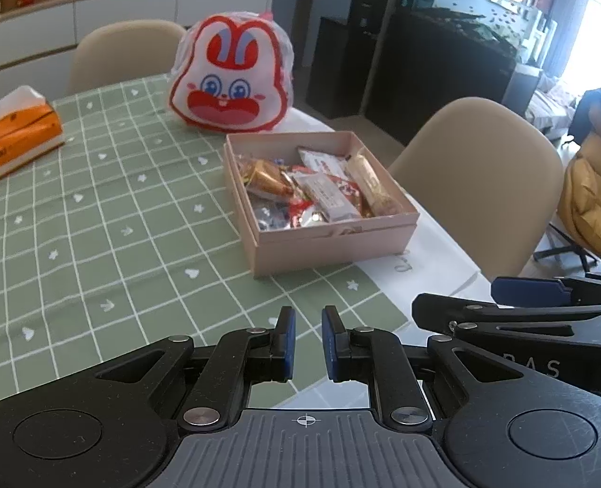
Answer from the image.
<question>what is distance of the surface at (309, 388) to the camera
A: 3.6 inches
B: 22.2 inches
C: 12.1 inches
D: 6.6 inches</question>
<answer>C</answer>
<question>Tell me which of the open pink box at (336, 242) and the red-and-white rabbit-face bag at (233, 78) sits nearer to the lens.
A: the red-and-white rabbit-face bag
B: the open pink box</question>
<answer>B</answer>
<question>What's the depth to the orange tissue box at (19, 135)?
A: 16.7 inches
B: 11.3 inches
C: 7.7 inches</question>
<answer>A</answer>
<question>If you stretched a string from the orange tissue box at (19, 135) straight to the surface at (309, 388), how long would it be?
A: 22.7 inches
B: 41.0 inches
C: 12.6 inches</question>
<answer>A</answer>
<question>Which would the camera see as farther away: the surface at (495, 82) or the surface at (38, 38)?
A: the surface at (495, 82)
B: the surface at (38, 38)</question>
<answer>A</answer>
